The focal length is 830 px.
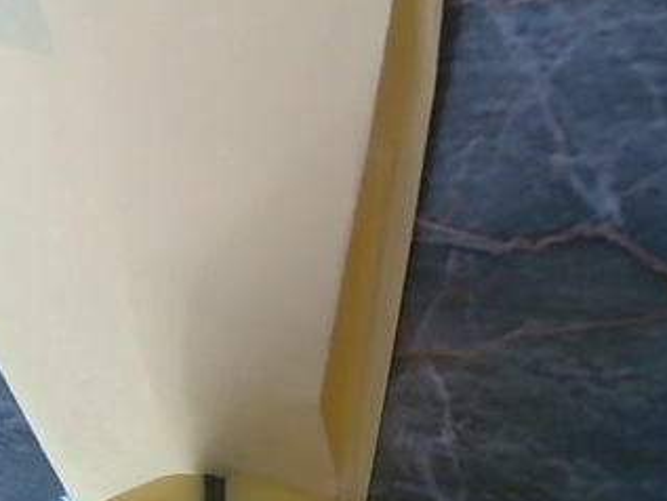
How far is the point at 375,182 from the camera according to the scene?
0.074 metres

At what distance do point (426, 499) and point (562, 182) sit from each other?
0.112 ft

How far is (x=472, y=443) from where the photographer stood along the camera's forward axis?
3.08 inches

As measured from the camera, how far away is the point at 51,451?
0.107 meters

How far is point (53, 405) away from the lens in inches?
4.08

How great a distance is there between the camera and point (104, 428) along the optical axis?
0.100 meters

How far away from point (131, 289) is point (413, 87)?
41 mm

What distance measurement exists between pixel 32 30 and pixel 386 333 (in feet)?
0.167

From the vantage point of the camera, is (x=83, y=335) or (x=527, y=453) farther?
(x=83, y=335)

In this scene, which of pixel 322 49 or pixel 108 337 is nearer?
pixel 322 49

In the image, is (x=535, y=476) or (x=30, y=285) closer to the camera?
(x=535, y=476)

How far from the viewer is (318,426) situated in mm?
85

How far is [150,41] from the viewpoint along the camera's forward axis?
80 millimetres

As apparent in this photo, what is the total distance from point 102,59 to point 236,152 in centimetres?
1.9

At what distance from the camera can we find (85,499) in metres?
0.106

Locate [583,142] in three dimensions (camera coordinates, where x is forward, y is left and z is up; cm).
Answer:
(6.6, -1.9, 0.8)

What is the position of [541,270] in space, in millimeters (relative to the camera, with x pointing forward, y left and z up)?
(70, -17, -2)

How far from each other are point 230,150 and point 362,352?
0.076ft

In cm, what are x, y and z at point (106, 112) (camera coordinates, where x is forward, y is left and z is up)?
(8.6, 2.4, 1.5)

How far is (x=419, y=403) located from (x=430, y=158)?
0.023 m

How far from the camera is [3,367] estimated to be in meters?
0.107
